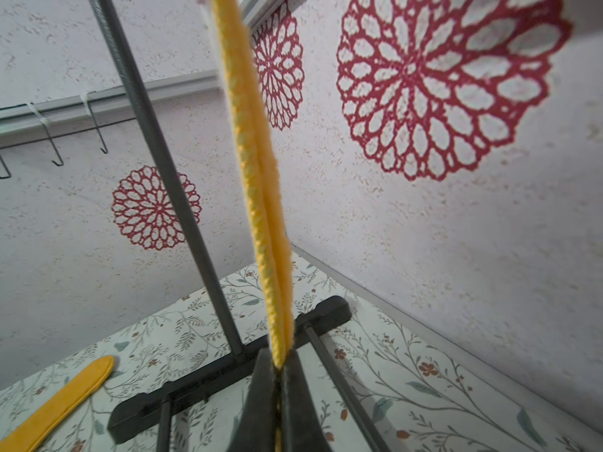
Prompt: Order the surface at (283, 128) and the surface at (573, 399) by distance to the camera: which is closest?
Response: Should be the surface at (573, 399).

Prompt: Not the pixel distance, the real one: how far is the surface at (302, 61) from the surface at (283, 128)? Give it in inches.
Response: That's roughly 5.1 in.

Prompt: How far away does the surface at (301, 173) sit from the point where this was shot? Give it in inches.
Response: About 19.2 in.

